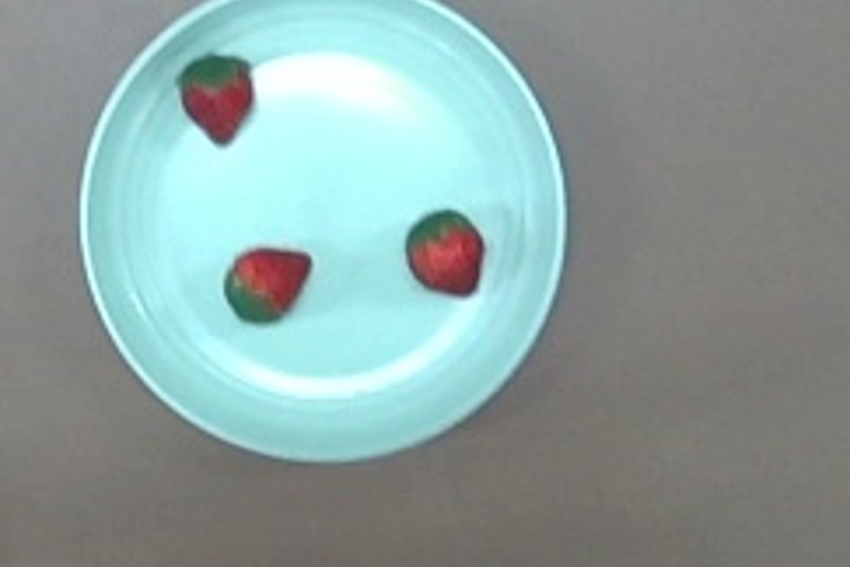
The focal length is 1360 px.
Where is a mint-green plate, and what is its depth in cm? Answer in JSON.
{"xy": [390, 117], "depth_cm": 56.8}
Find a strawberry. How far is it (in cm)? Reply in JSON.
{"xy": [445, 250], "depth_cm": 54.3}
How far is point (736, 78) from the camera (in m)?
0.564
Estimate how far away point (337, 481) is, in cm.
58.3
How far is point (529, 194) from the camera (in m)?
0.556
